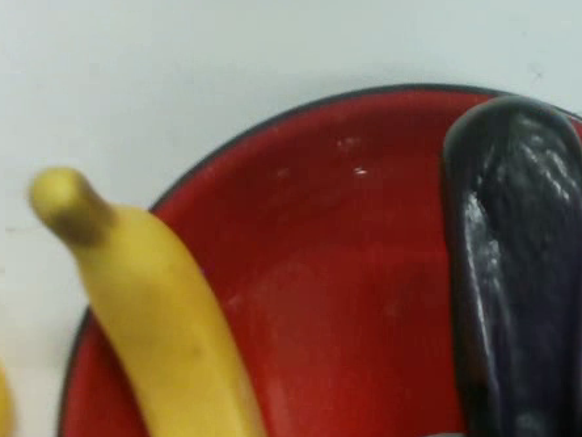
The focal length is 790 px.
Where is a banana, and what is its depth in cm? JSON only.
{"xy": [181, 375], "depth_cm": 25.3}
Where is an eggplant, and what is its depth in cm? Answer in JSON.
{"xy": [519, 297], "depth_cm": 16.9}
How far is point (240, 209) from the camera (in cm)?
28.9
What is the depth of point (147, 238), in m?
0.24
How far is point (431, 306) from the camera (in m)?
0.30
